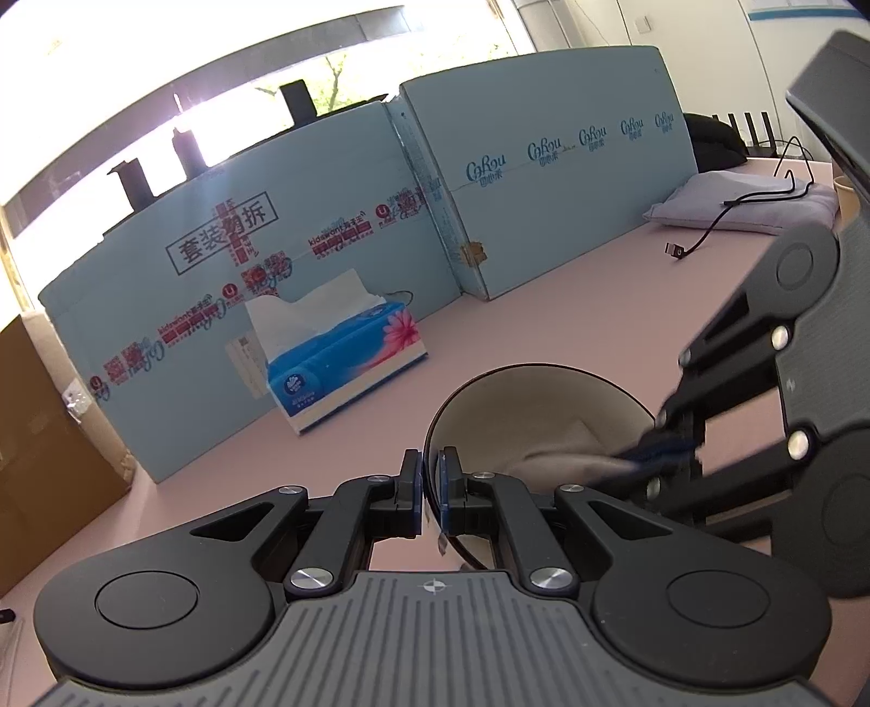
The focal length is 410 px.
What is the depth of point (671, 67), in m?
1.398
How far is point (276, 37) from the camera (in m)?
1.697
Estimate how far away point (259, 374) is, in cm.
45.1
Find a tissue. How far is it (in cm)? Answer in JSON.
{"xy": [330, 345], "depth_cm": 38.0}
